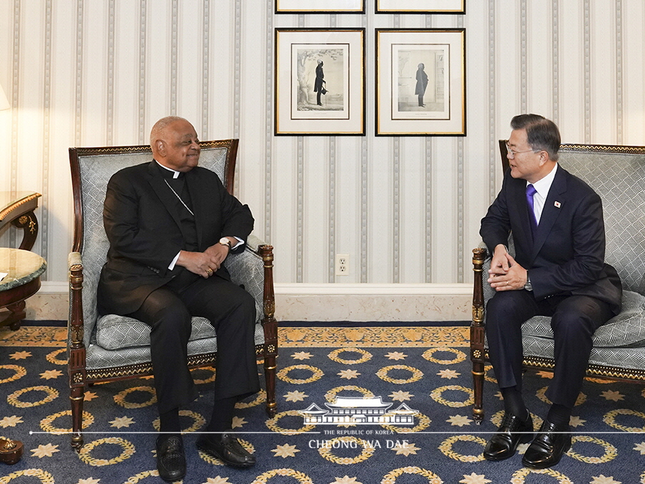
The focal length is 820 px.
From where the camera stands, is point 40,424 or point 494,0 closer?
point 40,424

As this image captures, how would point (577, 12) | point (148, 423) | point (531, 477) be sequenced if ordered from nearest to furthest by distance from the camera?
point (531, 477) < point (148, 423) < point (577, 12)

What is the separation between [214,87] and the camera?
16.5ft

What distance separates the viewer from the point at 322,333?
497cm

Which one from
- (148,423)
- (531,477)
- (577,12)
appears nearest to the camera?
(531,477)

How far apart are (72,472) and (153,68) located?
266cm

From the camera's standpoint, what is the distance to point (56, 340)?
15.9 feet

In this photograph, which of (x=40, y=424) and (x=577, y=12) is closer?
(x=40, y=424)

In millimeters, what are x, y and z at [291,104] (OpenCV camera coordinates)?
(-188, -836, 4983)

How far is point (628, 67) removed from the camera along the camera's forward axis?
16.1ft

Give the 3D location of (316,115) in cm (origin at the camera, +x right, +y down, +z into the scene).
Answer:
(-4, -77, 499)

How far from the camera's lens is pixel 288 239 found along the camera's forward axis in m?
5.13

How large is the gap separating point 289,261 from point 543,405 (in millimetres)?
1959

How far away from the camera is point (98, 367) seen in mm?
3400

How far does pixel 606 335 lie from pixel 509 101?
2.05 meters

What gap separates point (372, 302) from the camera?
5143 millimetres

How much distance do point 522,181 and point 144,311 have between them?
1.79 metres

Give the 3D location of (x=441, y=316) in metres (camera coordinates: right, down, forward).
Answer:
(0.76, 0.47, 5.15)

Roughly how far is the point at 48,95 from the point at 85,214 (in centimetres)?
140

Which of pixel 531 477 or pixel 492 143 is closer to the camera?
pixel 531 477

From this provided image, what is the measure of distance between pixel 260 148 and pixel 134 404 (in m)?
1.85

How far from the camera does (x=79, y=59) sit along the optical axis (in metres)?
5.03

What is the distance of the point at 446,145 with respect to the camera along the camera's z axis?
4993 mm
